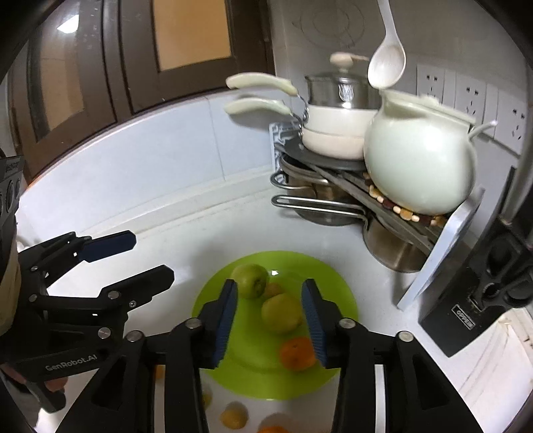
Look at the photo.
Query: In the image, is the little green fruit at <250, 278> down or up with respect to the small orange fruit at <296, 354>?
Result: up
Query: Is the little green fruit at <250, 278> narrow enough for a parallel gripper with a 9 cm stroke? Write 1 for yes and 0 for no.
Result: 1
